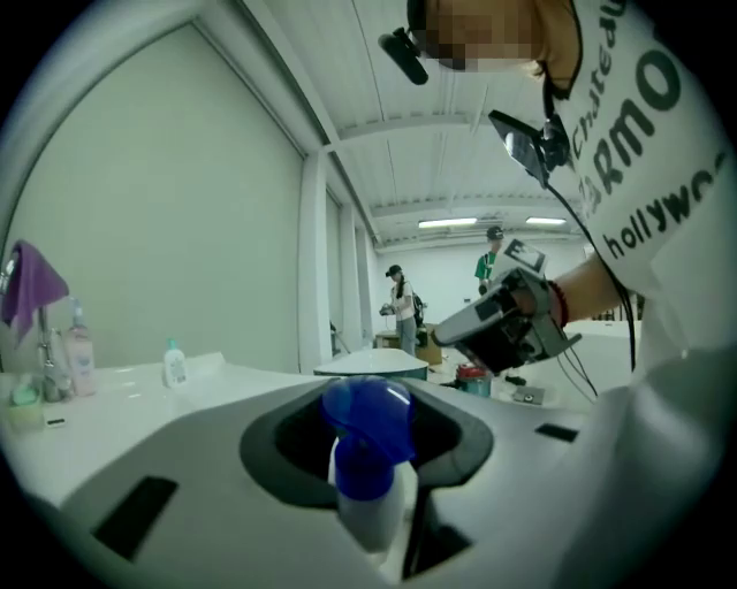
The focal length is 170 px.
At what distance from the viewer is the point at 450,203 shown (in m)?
2.541

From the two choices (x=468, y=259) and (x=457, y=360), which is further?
(x=468, y=259)

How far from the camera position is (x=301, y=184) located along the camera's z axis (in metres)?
1.409

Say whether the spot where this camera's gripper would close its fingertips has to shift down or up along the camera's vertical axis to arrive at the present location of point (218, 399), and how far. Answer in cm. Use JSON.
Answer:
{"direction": "down", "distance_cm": 16.6}

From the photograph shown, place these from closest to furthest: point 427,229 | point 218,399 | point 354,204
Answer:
1. point 218,399
2. point 354,204
3. point 427,229

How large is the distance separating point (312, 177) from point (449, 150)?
1.739m

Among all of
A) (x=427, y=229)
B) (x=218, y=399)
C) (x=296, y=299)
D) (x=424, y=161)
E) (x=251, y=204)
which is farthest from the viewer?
(x=427, y=229)

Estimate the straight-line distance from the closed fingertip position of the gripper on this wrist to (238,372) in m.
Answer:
0.527

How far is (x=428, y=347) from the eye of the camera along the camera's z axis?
259.6cm

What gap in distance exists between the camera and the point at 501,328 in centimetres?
19.3

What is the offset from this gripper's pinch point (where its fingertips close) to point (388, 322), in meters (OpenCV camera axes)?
(0.530, 0.592, 3.897)

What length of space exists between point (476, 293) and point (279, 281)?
4.139 metres

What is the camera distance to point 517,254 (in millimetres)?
181

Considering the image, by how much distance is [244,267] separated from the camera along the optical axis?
2.754ft

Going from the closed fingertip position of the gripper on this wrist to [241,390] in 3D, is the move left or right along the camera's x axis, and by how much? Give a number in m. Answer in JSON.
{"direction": "left", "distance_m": 0.292}

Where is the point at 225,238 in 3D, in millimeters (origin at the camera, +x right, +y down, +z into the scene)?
(-702, -283, 710)

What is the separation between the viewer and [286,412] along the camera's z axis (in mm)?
61

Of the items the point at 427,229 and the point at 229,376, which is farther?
the point at 427,229

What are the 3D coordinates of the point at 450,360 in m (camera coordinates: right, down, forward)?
(1.438, 1.109, 2.666)

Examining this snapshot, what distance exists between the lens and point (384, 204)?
9.480ft

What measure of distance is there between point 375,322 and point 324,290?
197.8 cm

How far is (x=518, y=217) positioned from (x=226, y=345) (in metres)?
5.026

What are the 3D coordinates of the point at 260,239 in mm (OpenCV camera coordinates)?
(-652, -346, 964)

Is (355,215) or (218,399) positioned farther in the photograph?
(355,215)

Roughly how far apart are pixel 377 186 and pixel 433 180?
0.874 meters

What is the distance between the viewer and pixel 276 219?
43.53 inches

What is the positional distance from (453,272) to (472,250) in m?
0.764
